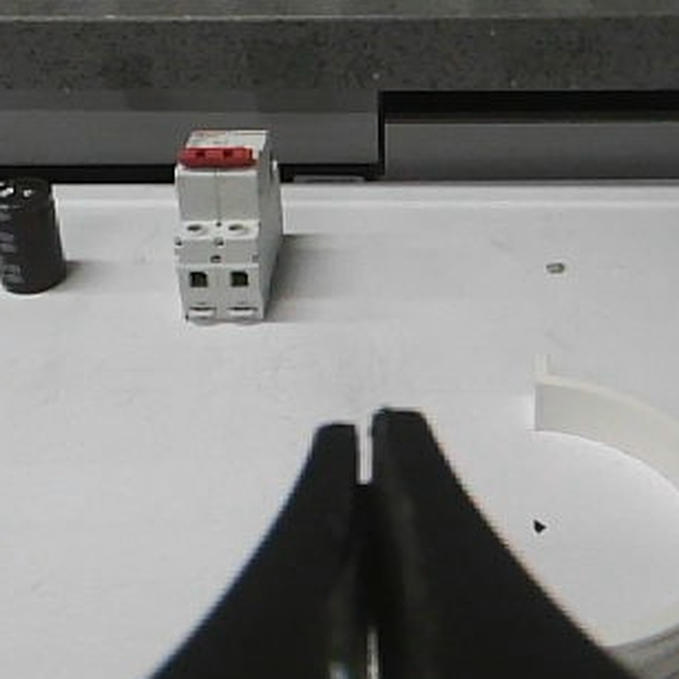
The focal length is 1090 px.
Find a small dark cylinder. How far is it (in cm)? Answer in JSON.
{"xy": [21, 209], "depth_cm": 48.3}
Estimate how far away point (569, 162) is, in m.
0.58
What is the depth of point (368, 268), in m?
0.51
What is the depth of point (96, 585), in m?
0.34
